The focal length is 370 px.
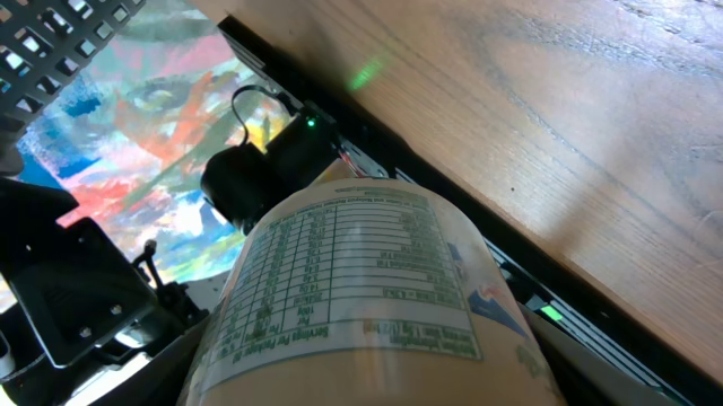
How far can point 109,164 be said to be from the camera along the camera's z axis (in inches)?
34.81

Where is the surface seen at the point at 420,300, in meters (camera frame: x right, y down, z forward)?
(0.011, 0.018, 0.066)

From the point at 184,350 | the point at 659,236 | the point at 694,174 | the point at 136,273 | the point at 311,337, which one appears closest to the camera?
the point at 311,337

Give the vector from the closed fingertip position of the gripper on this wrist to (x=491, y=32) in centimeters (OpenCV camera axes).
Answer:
(5.8, -10.8, 6.3)

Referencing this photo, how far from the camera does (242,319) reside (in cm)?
7.0

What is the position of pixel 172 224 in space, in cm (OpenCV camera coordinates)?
(-59.0, 7.5, 115.7)

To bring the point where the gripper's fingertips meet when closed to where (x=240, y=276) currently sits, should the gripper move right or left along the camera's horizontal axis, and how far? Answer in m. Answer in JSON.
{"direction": "left", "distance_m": 0.027}

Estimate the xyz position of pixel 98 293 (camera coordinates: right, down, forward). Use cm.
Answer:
(-17.0, 6.1, 23.8)

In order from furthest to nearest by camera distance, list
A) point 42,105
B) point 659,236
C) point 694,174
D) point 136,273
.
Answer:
1. point 42,105
2. point 136,273
3. point 659,236
4. point 694,174

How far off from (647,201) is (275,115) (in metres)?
1.12

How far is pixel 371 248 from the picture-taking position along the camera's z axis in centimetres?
7.4

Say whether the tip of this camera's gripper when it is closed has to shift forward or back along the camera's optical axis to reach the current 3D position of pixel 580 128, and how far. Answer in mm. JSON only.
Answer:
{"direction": "forward", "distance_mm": 66}

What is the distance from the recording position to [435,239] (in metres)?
0.08

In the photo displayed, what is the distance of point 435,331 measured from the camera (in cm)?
6.2

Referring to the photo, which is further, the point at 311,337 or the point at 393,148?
the point at 393,148

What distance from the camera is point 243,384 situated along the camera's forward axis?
0.194 feet

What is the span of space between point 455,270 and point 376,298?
0.064ft

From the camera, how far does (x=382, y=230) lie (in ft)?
0.26

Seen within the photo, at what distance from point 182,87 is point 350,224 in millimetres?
964

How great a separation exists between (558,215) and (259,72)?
0.37 meters

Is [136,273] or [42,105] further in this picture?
[42,105]

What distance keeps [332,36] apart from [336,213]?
23.4 cm

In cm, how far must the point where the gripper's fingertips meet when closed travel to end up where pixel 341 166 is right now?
32.1

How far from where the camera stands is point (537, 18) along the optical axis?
0.14m

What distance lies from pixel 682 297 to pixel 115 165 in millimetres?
1054

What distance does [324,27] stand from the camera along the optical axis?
277mm

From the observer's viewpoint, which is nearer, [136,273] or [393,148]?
[136,273]
